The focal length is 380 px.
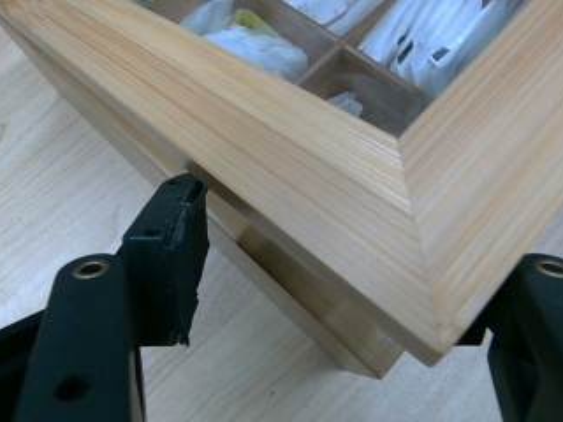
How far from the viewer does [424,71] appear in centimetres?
13.9

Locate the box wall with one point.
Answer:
(285, 282)

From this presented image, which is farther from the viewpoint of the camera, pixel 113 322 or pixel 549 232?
pixel 549 232

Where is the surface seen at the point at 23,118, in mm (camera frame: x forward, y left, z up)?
(222, 154, 55)

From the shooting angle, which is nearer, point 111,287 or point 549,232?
point 111,287

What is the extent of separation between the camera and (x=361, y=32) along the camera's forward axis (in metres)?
0.142

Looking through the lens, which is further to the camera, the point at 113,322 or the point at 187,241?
the point at 187,241

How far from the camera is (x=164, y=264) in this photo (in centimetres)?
7.7

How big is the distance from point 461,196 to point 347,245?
24 mm

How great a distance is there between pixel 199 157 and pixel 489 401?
0.524 ft

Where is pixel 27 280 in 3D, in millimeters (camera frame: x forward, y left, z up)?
(187, 128, -35)

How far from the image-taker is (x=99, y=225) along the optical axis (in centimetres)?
19.6

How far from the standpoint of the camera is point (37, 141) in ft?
0.708

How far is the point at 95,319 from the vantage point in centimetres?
6.0

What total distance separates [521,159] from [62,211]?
0.205 m

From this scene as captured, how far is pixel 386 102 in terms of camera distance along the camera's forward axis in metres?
0.142

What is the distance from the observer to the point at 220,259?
0.613 ft

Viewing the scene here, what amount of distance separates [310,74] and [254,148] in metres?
0.066
